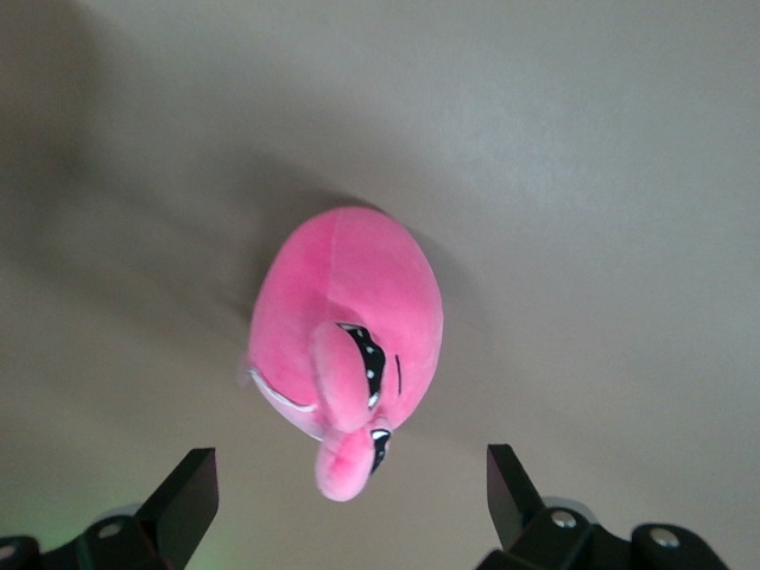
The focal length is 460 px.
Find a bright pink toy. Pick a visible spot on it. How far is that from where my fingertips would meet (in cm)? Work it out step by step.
Where the fingertips would meet: pixel (352, 454), depth ≈ 16.4 cm
Bright pink toy: pixel (347, 325), depth ≈ 26.9 cm
Forward = object depth - fingertip depth = 26.9 - 16.4 = 10.5 cm
Right of the fingertips ≈ -1.0 cm
Down from the fingertips ≈ -3.7 cm
Total distance = √(forward² + right² + down²) = √(10.5² + (-1.0)² + (-3.7)²) = 11.2 cm
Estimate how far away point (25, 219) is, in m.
0.437
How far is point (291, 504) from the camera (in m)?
0.522
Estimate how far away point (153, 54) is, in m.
0.382
